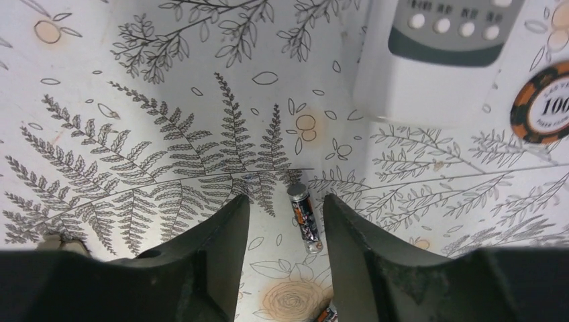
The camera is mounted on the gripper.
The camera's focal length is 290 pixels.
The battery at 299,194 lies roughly 0.8cm from the fingertips.
